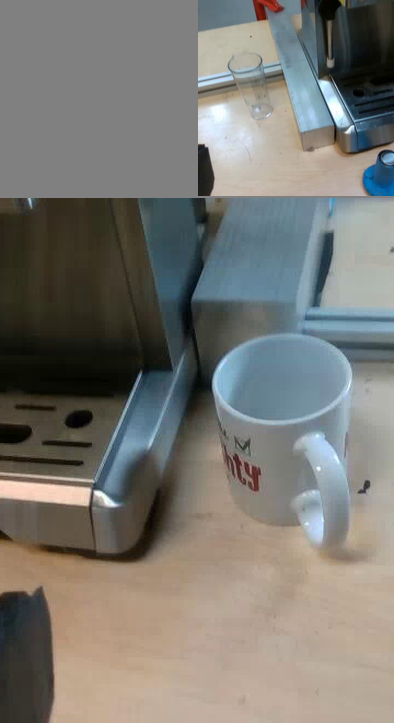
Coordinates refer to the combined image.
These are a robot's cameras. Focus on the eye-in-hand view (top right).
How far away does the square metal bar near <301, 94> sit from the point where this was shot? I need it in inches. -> 16.2 inches
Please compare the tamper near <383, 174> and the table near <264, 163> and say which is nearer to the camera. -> the tamper
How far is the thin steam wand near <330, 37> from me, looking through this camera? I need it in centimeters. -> 37.2 centimeters
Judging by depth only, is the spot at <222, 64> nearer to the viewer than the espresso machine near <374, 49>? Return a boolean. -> false
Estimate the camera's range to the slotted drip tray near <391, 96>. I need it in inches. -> 14.9 inches
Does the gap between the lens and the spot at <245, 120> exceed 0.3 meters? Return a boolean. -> true
